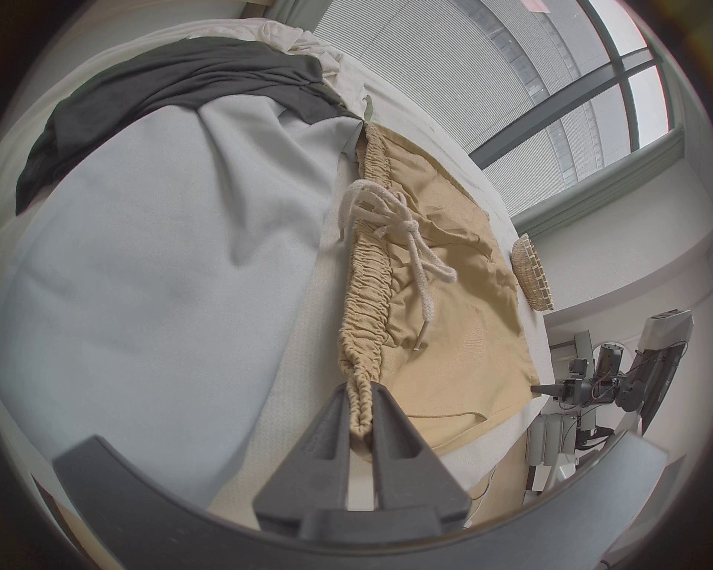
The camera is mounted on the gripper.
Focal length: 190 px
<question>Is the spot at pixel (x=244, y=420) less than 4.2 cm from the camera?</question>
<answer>No.</answer>
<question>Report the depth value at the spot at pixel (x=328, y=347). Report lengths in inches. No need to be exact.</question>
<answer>5 in.</answer>
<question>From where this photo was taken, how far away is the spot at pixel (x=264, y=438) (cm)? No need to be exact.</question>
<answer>8 cm.</answer>
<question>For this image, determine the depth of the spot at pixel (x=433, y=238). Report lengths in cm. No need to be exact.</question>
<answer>22 cm.</answer>
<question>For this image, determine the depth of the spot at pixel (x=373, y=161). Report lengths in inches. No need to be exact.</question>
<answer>7 in.</answer>
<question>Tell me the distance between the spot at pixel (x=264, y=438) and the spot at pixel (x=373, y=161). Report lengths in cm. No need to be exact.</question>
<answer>23 cm.</answer>
